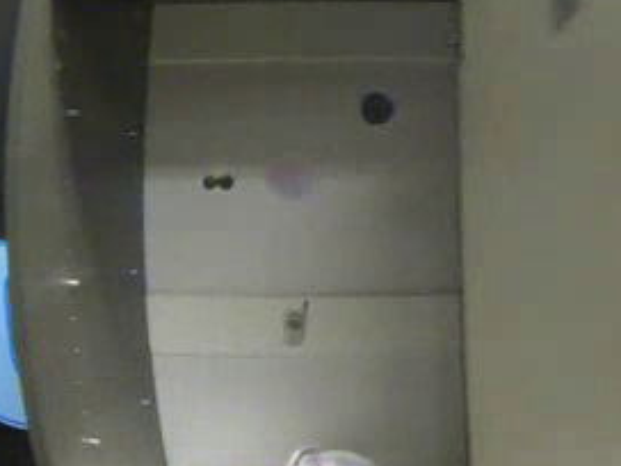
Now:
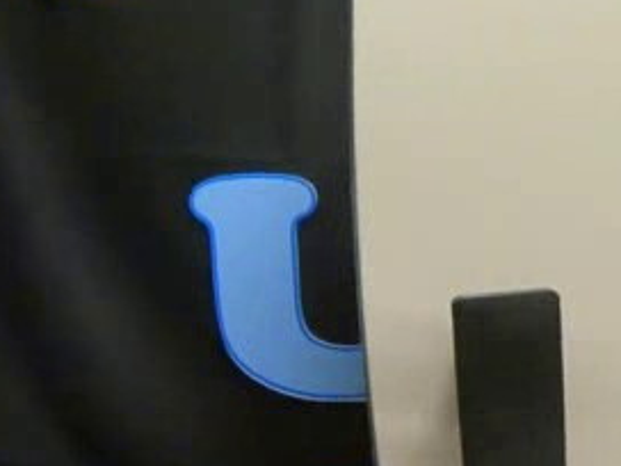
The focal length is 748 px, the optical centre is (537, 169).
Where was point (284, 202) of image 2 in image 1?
out of view
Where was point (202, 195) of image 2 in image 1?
out of view
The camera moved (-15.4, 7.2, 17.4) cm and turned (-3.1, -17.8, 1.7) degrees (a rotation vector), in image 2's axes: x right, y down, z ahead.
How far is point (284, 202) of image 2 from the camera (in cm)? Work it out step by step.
Match in image 1: out of view, so can't triangulate
Estimated depth ≈ 77.2 cm
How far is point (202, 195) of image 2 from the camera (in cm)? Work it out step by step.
Match in image 1: out of view, so can't triangulate
Estimated depth ≈ 76.7 cm
